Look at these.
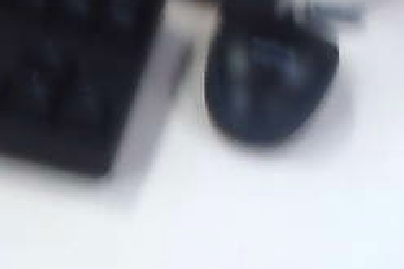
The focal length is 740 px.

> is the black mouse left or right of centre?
Right.
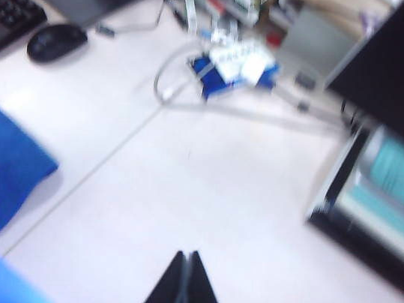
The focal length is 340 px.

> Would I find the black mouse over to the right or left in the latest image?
Left.
